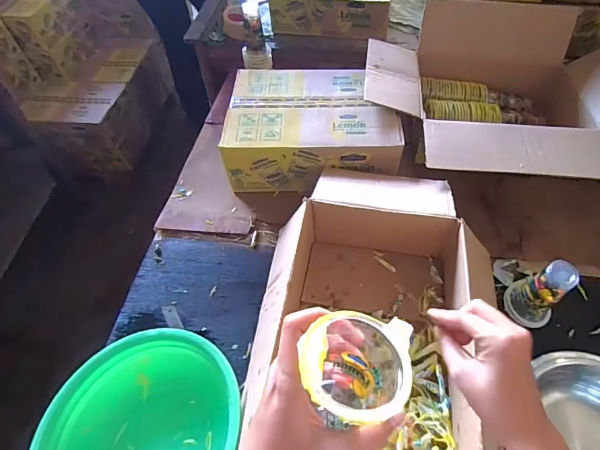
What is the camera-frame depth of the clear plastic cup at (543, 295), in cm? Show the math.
Opposite edges: (564, 260), (514, 321)
True size parallel to the image plane ~ 12.1 cm
Size in pixels = sqrt((564 - 514)**2 + (321 - 260)**2) = 79 px
Focal length ~ 390 px
Depth = focal length * true size / size in pixels = 390 * 12.1 / 79 = 59.7 cm
